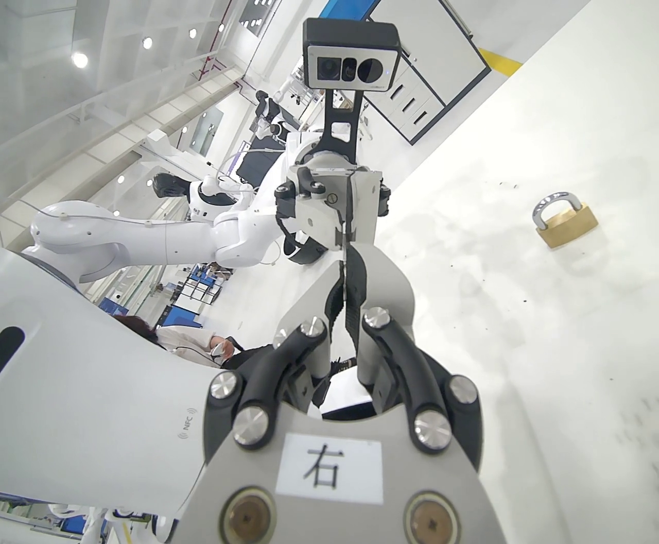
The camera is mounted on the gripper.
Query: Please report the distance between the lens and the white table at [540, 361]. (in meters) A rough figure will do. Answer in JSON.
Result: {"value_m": 0.21}
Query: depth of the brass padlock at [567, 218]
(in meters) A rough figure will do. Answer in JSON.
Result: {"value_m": 0.21}
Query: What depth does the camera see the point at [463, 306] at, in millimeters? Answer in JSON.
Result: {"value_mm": 296}
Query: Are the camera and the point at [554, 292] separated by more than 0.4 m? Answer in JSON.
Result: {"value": false}
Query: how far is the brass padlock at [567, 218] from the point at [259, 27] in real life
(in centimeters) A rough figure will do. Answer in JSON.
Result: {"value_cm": 662}
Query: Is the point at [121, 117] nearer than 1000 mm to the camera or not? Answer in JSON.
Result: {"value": false}
